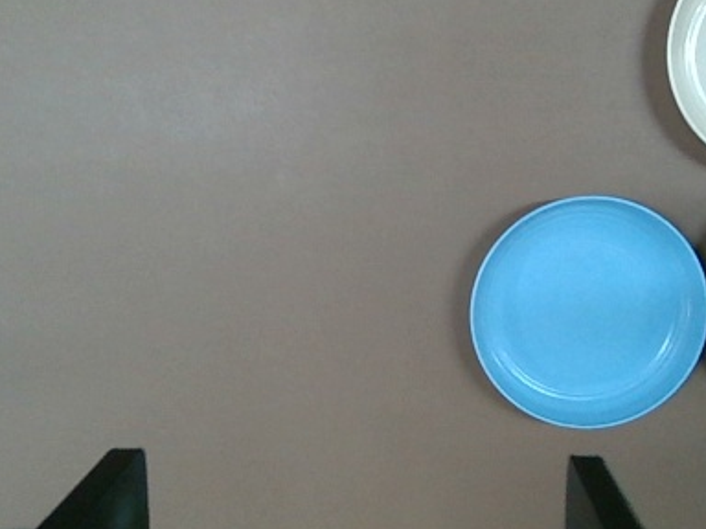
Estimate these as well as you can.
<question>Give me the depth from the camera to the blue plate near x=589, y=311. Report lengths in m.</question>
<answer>0.598</answer>
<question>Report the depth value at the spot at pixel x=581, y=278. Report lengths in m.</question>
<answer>0.593</answer>
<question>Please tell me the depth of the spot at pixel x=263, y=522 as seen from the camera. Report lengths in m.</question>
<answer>0.665</answer>
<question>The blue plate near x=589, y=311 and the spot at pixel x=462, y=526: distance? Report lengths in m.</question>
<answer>0.225</answer>
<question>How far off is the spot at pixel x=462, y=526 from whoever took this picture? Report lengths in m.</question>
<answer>0.647</answer>
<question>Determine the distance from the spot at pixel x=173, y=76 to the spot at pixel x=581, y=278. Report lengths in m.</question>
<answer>0.385</answer>
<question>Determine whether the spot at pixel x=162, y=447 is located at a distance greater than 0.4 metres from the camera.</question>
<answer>yes</answer>
